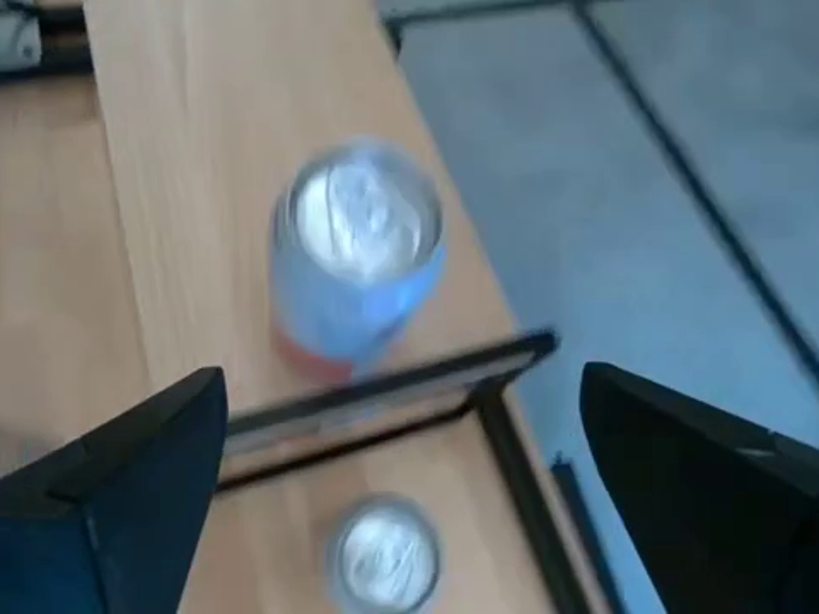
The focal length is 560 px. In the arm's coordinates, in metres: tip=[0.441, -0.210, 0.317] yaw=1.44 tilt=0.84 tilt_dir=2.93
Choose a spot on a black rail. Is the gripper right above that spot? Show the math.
Black rail: at (391, 382)
Spot straight below the gripper: (322, 538)
Gap right in the picture ~ 0.021 m
Gap up in the picture ~ 0.053 m
Picture right, in the arm's axes = (cos(yaw), sin(yaw)) = (cos(1.44), sin(1.44)) = (0.130, 0.991)
Picture up, in the arm's axes = (-sin(yaw), cos(yaw)) = (-0.991, 0.130)
Move = gap right * picture right + gap up * picture up = 0.021 * (0.130, 0.991) + 0.053 * (-0.991, 0.130) = (-0.050, 0.028) m
Goal = tip + move = (0.441, -0.210) + (-0.050, 0.028) = (0.391, -0.182) m
Distance to move = sqrt((-0.050)**2 + 0.028**2) = 0.057 m
Lined up (within 0.02 m)? 0.057 >= 0.02, so no
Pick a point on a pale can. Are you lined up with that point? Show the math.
Pale can: at (355, 256)
Spot straight below the gripper: (322, 538)
Gap right in the picture ~ -0.005 m, after correcting for the viewing angle (in raw pixels, the point is right of the landing spot)
Gap up in the picture ~ 0.066 m
Picture right, in the arm's axes = (cos(yaw), sin(yaw)) = (cos(1.44), sin(1.44)) = (0.130, 0.991)
Picture up, in the arm's axes = (-sin(yaw), cos(yaw)) = (-0.991, 0.130)
Move = gap right * picture right + gap up * picture up = -0.005 * (0.130, 0.991) + 0.066 * (-0.991, 0.130) = (-0.066, 0.004) m
Goal = tip + move = (0.441, -0.210) + (-0.066, 0.004) = (0.375, -0.206) m
Distance to move = sqrt((-0.066)**2 + 0.004**2) = 0.066 m
Lined up (within 0.02 m)? 0.066 >= 0.02, so no
